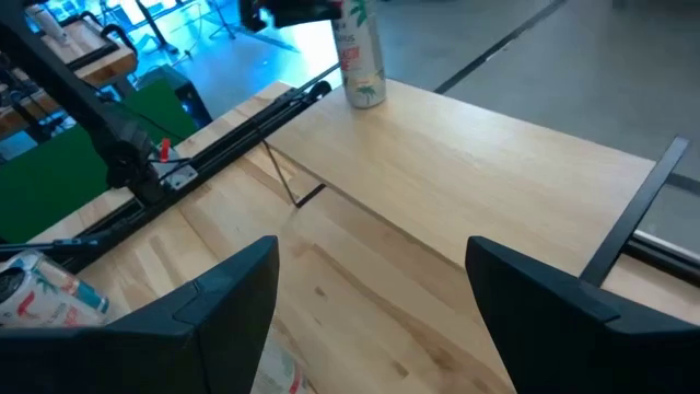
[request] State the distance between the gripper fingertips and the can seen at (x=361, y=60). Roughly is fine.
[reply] Approx. 37 cm
